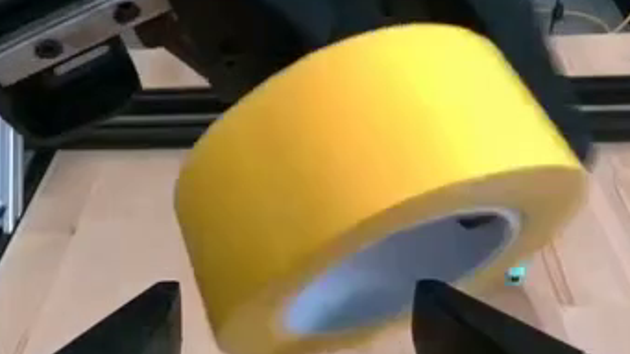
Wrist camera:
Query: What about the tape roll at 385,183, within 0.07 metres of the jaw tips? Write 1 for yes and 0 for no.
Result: 1
